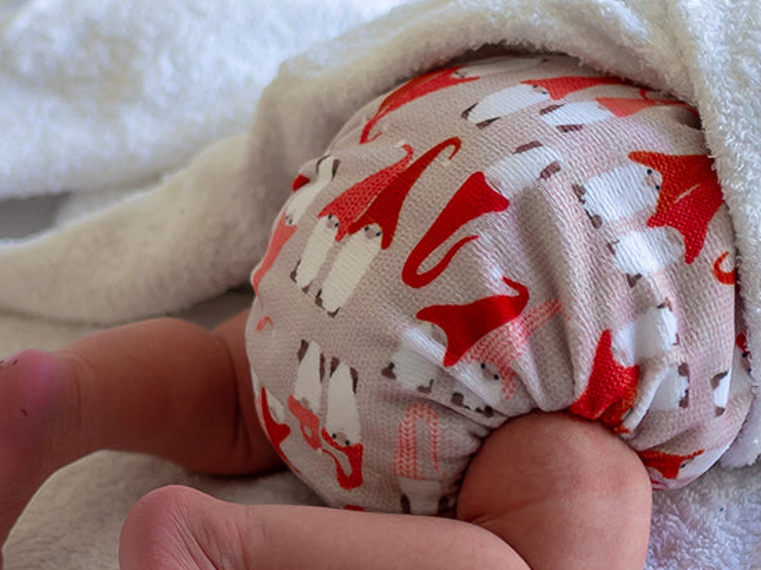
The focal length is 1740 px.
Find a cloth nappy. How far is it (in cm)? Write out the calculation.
Position in the image: (496, 284)
Opposite edges: (251, 363), (724, 209)
Size in pixels = sqrt((724 - 251)**2 + (363 - 209)**2) = 497 px
Actual size ~ 14.5 cm
Distance = focal length * actual size / size in pixels = 1740 * 14.5 / 497 = 50.8 cm
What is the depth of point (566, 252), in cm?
49.1
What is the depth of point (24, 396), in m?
0.530
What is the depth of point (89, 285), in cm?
65.3
